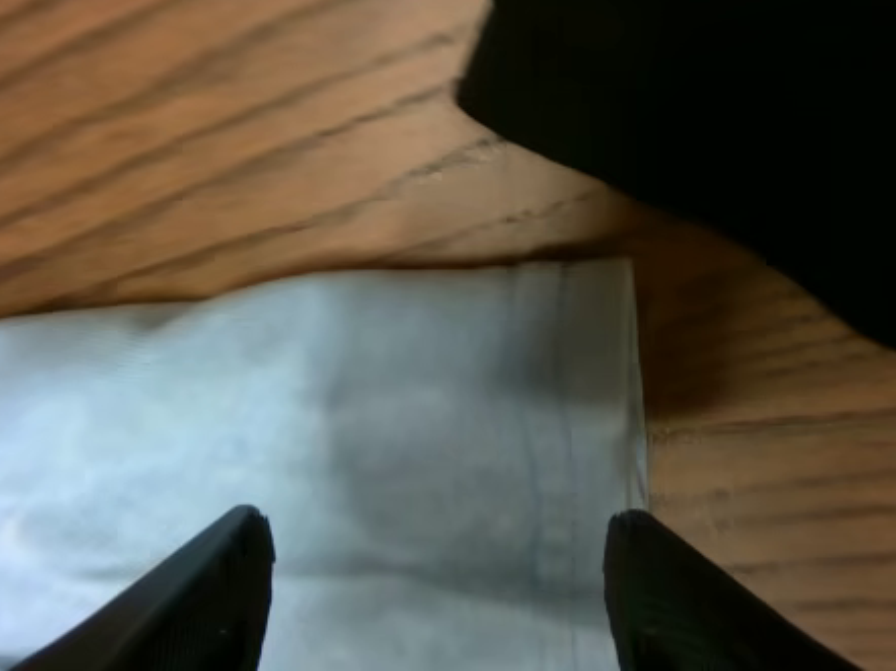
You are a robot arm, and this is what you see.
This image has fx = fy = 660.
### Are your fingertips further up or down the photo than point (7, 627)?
up

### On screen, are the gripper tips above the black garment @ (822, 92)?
no

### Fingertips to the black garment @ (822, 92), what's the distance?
7.9 centimetres

